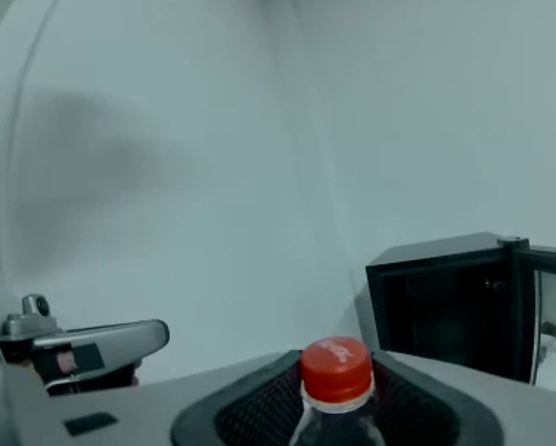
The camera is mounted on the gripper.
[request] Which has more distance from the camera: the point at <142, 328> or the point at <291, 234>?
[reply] point at <291, 234>
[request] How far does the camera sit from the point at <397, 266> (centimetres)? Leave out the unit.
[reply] 48.8
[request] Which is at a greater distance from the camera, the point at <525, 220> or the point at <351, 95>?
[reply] point at <351, 95>
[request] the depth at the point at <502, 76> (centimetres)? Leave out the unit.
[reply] 48.7
